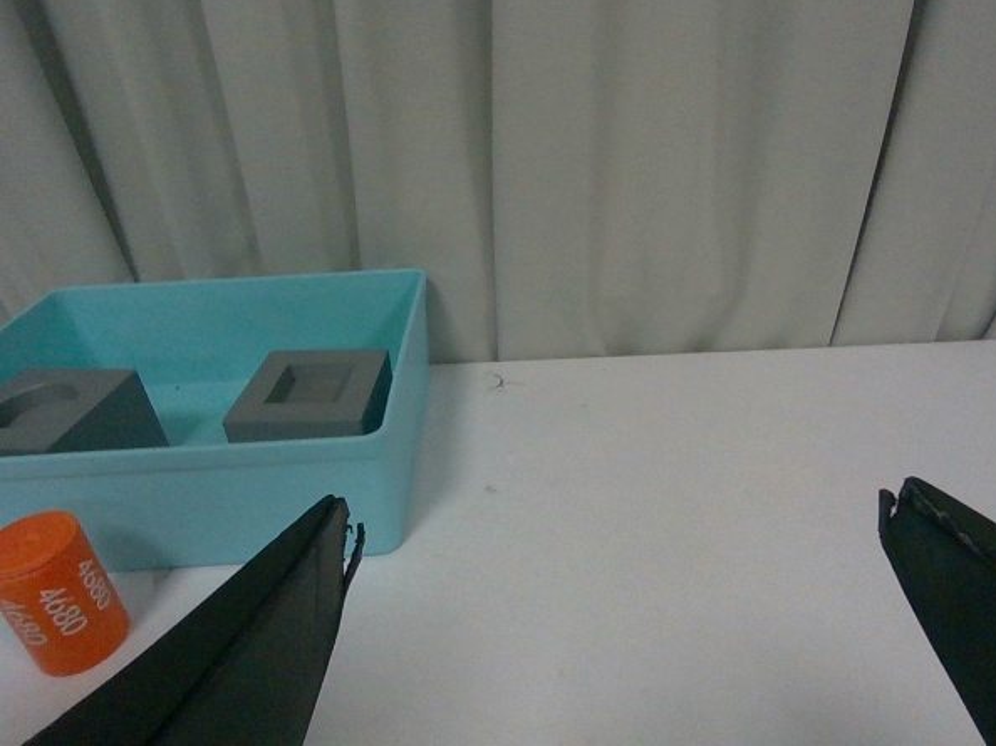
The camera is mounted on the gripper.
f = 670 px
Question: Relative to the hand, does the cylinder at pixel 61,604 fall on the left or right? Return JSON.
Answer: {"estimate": "left"}

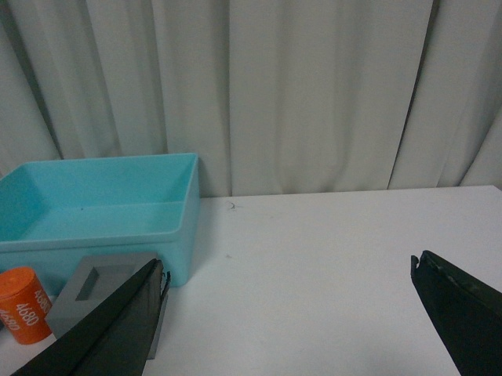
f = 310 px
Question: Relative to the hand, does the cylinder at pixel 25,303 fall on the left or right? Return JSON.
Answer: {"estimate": "left"}

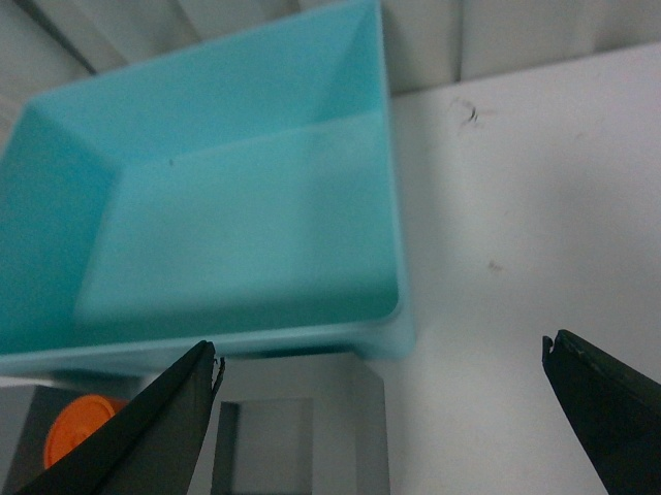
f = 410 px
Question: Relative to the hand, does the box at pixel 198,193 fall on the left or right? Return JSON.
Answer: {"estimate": "left"}

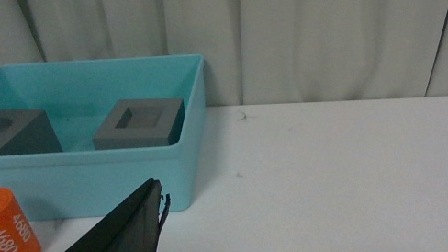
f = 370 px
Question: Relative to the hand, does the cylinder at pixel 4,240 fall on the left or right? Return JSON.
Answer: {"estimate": "left"}

